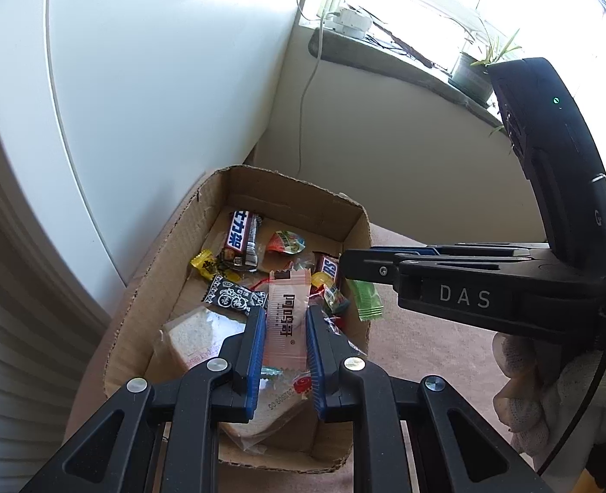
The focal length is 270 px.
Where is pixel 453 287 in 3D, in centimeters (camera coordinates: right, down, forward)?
(5.1, 1.4, 7.9)

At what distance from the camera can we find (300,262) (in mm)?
278

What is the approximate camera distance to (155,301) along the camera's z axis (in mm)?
186

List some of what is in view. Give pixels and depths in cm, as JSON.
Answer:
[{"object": "pink candy packet", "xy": [287, 321], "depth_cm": 11.9}, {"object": "cardboard box", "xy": [148, 287], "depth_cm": 17.4}]

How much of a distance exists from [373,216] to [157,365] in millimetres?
796

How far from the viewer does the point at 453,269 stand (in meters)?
0.080

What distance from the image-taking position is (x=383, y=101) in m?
0.589

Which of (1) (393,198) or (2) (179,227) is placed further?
(1) (393,198)

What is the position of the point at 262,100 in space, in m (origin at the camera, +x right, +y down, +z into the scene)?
(-0.088, -0.334, 0.538)

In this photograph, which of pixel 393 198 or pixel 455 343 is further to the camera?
pixel 393 198

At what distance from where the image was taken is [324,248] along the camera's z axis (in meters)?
0.315

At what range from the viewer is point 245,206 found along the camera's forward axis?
31.3cm

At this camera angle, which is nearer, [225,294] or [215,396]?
[215,396]

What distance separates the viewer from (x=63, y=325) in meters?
0.251

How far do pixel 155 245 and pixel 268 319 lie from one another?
205 millimetres

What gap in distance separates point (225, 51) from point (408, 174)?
0.627 meters

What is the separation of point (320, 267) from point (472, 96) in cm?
67.5

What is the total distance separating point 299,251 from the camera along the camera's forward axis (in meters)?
0.296
